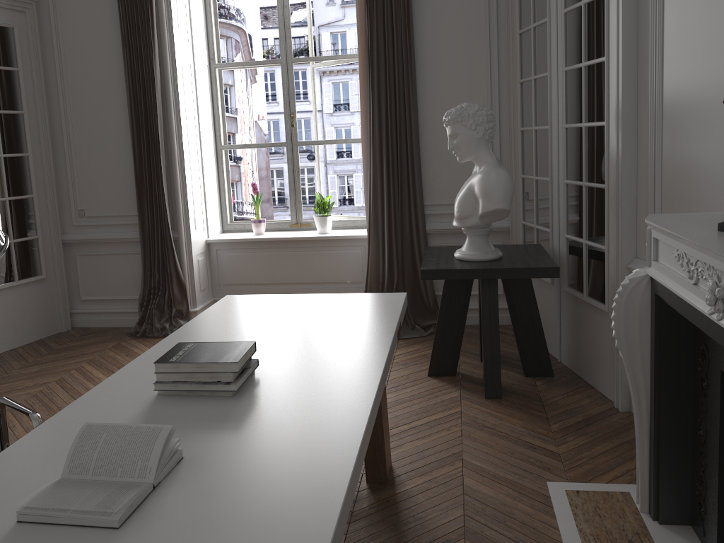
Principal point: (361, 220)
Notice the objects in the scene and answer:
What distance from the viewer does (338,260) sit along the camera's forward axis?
5.40m

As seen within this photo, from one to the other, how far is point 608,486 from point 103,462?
2.08 m

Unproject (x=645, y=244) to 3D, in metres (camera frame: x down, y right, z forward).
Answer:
(0.12, 1.40, 3.10)

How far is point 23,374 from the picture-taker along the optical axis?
431 cm

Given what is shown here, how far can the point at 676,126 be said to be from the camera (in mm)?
2796

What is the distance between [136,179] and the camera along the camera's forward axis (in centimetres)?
506

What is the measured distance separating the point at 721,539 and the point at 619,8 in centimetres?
230

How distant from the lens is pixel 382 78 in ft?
15.4

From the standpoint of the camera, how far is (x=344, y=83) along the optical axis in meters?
8.38

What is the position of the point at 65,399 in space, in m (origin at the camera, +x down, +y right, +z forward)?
(1.09, -1.82, 3.83)

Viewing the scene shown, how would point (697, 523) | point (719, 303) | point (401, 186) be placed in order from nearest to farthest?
point (719, 303) < point (697, 523) < point (401, 186)

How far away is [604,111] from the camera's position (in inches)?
130

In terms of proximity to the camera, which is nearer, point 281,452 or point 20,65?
point 281,452

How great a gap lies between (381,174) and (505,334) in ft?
4.97

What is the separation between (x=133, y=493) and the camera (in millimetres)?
1281

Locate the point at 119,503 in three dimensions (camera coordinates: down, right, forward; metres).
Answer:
(0.56, -0.48, 1.24)

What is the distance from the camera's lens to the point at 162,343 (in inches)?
93.8

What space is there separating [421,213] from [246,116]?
4.39 m

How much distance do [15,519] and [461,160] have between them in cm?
287

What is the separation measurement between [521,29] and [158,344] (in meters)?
3.25

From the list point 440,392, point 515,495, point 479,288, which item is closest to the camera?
point 515,495

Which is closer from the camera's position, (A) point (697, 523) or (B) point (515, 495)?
(A) point (697, 523)

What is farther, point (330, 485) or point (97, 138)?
point (97, 138)
